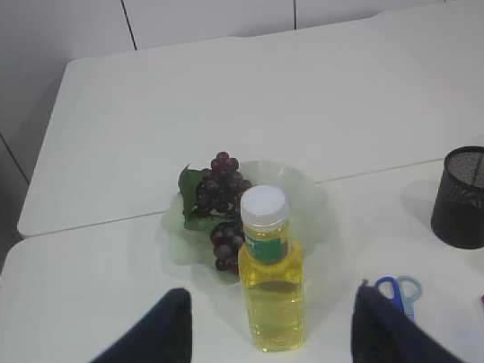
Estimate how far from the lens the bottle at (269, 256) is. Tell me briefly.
Roughly 38.7 centimeters.
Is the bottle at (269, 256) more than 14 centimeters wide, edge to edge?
no
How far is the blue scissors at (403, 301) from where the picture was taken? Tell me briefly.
Close to 51.5 centimeters.
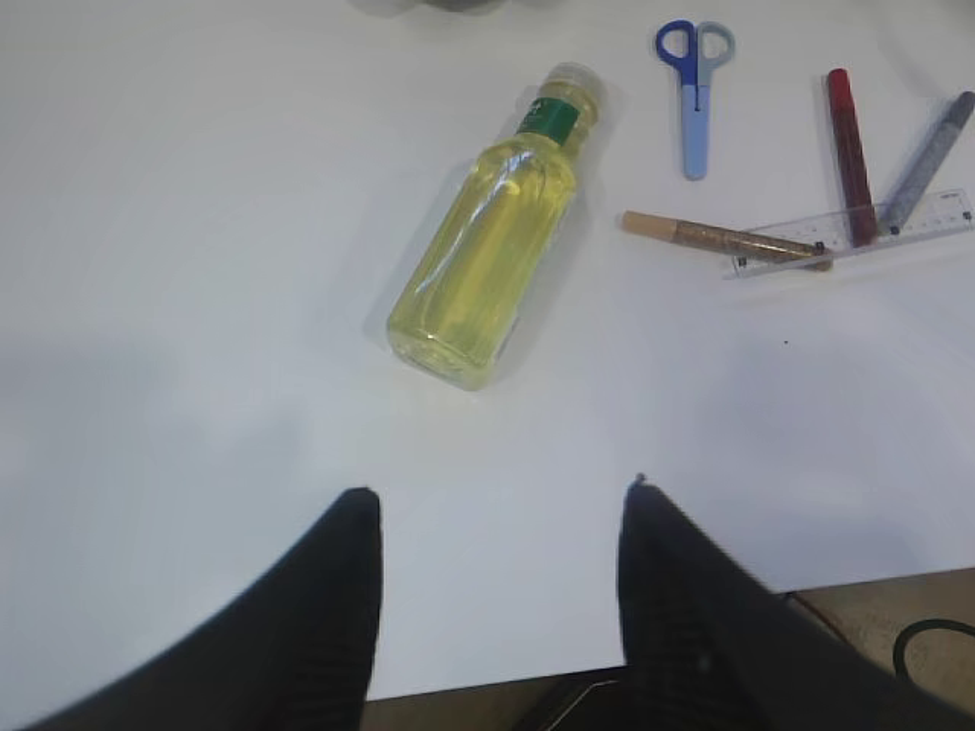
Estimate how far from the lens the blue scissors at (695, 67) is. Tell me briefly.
Roughly 50.6 centimeters.
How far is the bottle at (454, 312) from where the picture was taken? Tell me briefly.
Close to 38.8 centimeters.
